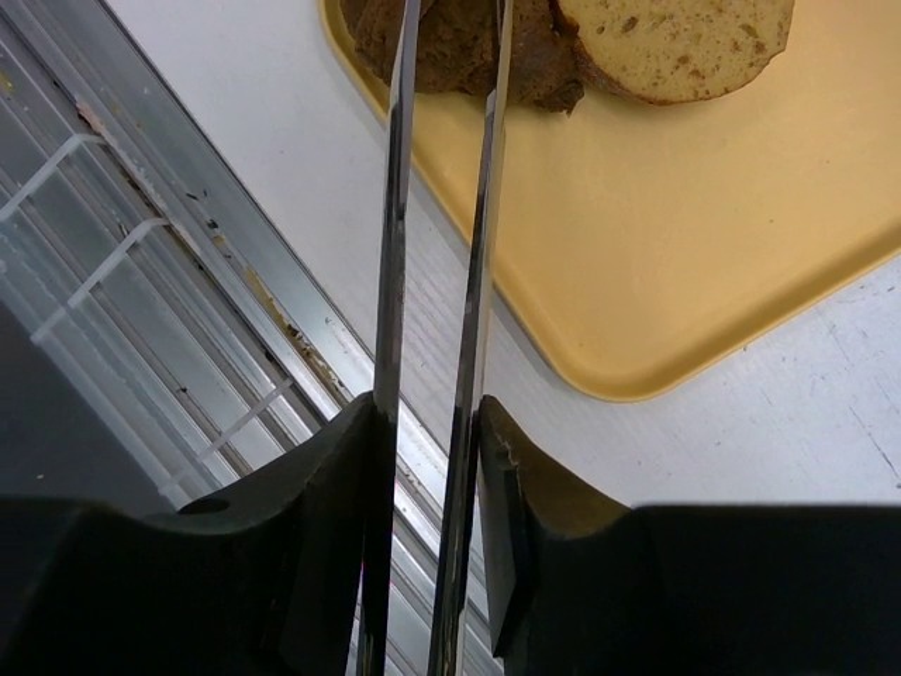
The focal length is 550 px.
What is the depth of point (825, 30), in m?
0.202
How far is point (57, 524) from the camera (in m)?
0.034
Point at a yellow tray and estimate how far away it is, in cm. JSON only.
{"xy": [665, 233], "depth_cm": 22.4}
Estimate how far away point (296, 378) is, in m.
0.267
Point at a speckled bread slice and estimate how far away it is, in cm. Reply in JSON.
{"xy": [662, 52], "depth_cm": 19.0}
